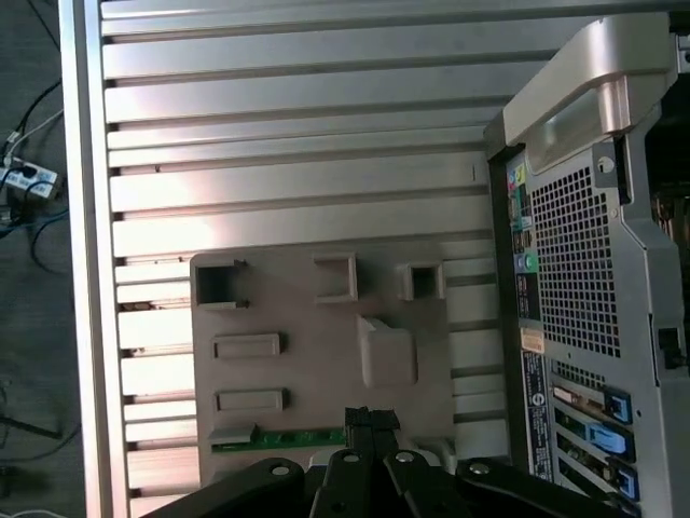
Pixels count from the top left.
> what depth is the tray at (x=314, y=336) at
36.3 cm
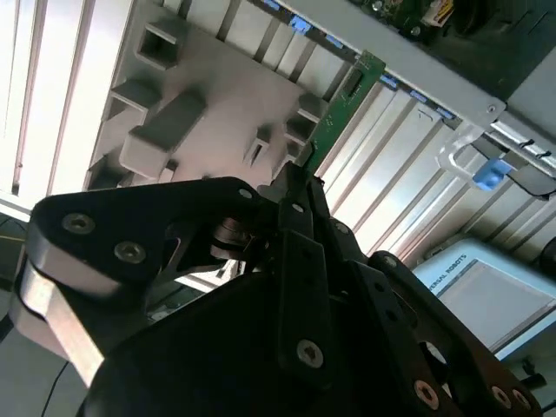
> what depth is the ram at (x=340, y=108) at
15.7 cm
